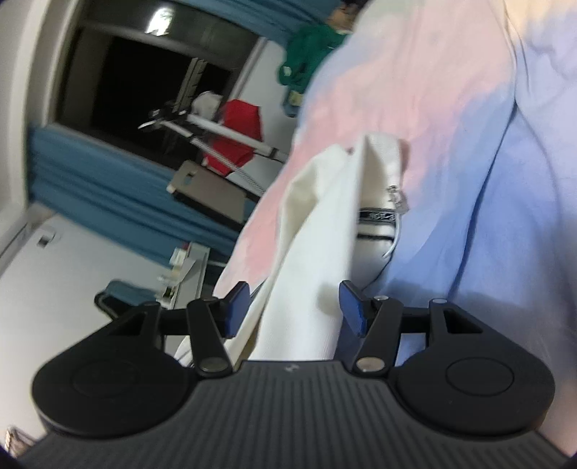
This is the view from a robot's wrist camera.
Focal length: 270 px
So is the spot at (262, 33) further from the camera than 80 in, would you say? No
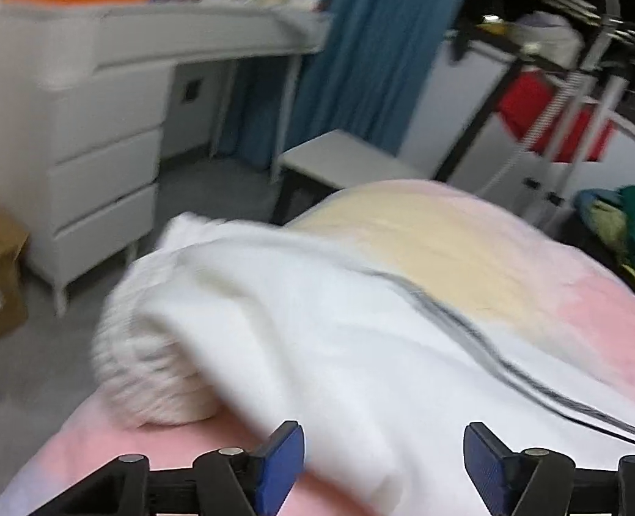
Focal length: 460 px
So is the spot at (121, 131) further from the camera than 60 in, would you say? No
